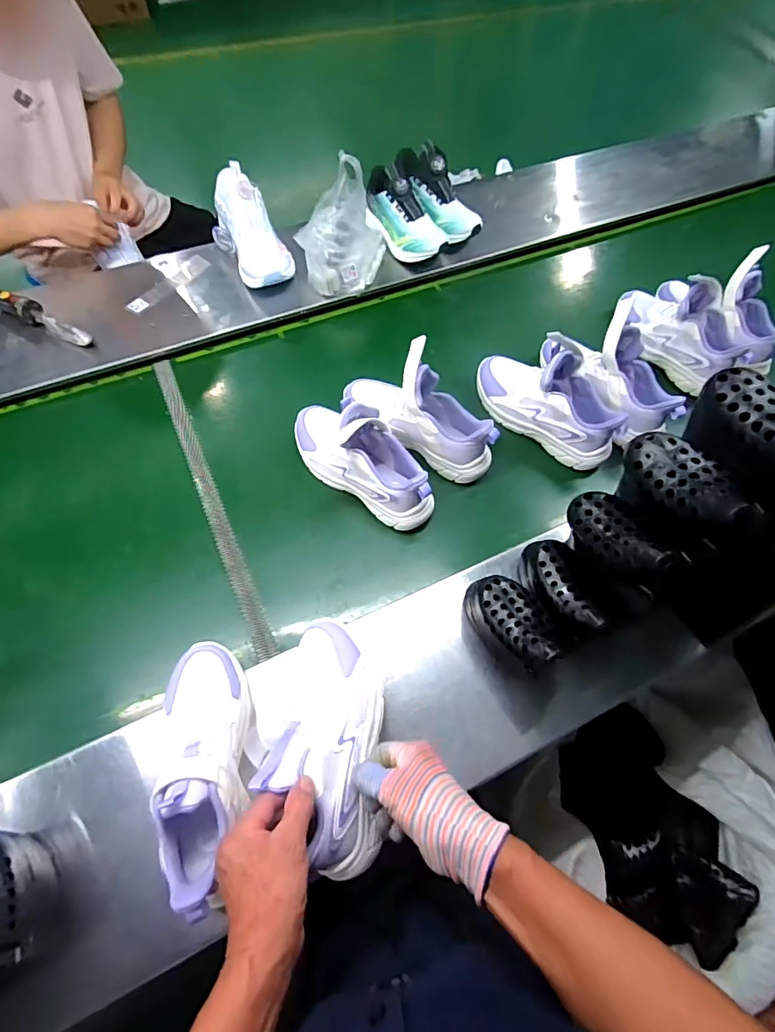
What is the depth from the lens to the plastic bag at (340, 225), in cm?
90.2
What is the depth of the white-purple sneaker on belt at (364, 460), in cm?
70.5
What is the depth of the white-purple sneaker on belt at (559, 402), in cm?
76.3
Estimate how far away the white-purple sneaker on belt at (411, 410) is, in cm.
72.9
